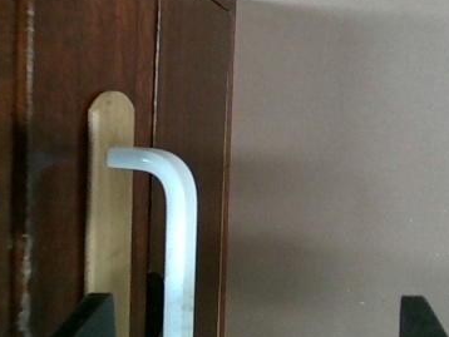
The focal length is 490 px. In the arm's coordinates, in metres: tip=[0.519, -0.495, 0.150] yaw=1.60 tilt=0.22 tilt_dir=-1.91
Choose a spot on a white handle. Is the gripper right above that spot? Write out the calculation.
White handle: pixel (162, 163)
Where the gripper would land: (321, 227)
Error right in the image ≈ -0.034 m
Error up in the image ≈ 0.053 m
Image right, in the arm's axes = (cos(yaw), sin(yaw)) = (cos(1.60), sin(1.60)) = (-0.029, 1.000)
Image up, in the arm's axes = (-sin(yaw), cos(yaw)) = (-1.000, -0.029)
Move = error right · image right + error up · image up = -0.034 · (-0.029, 1.000) + 0.053 · (-1.000, -0.029) = (-0.052, -0.036) m
New position = tip + move = (0.519, -0.495) + (-0.052, -0.036) = (0.467, -0.531) m
Length of the move = √((-0.052)² + (-0.036)²) = 0.063 m
Lined up (within 0.02 m)? 0.063 ≥ 0.02, so no
